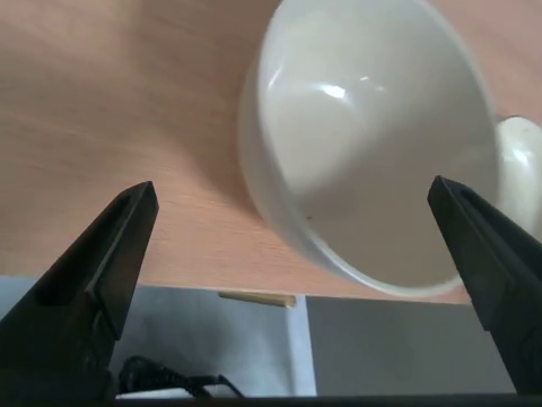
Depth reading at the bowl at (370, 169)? 211 millimetres
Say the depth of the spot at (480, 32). 320 millimetres
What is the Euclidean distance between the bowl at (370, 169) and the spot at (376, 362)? 718 millimetres
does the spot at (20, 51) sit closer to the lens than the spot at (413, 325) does yes
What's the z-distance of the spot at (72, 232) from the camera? 148 millimetres
